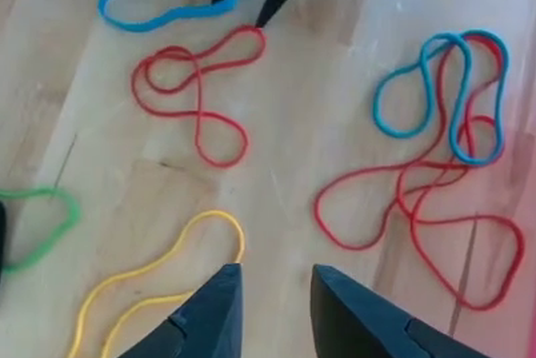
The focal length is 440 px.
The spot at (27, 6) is 0 mm above the table.
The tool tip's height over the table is 107 mm.
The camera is 217 mm above the table.
